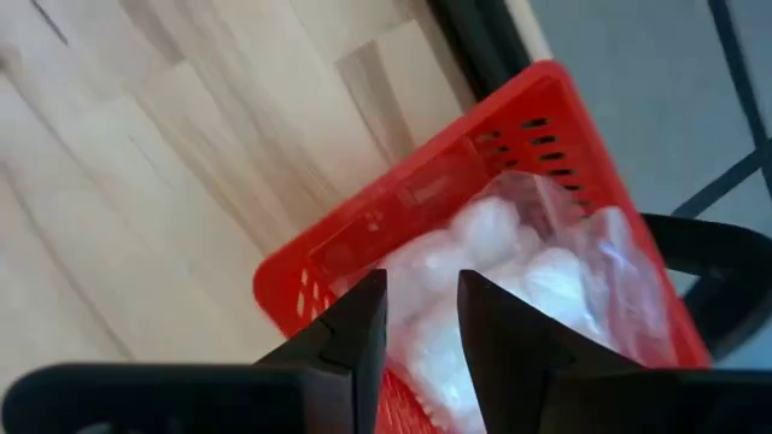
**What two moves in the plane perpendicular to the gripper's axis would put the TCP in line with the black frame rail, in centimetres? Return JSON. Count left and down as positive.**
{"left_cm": -2.9, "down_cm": -6.7}

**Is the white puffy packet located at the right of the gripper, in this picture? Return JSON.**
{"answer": true}

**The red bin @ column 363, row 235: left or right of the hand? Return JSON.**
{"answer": "left"}

